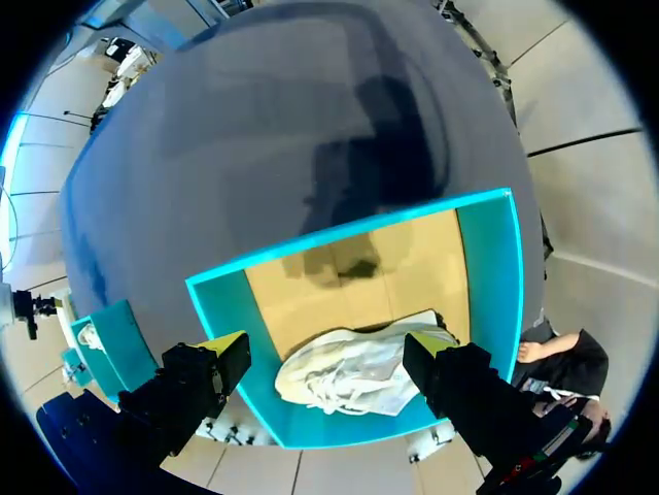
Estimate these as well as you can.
The shoe at (355, 372) is at a depth of 24.6 cm.
Between the surface at (291, 93) and the surface at (352, 382), the one that comes first in depth is the surface at (352, 382).
In this image, the depth of the surface at (253, 134) is roughly 31.1 cm.
For the surface at (243, 169) versus the surface at (142, 298), the deeper object is the surface at (142, 298).
From where the picture was taken, the surface at (314, 408) is about 31.3 cm away.
